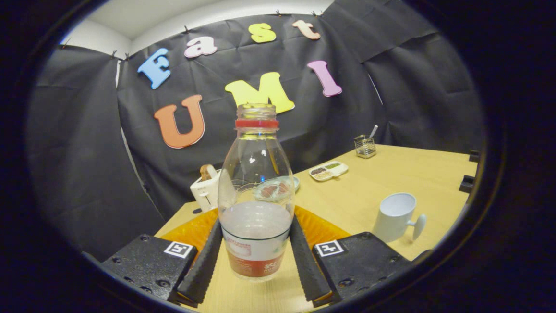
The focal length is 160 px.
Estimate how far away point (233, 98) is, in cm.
83.5
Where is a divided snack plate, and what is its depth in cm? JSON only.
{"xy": [334, 168], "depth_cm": 61.4}
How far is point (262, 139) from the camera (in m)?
0.103
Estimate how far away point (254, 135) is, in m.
0.103
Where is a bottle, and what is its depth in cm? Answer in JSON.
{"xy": [255, 183], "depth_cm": 9.7}
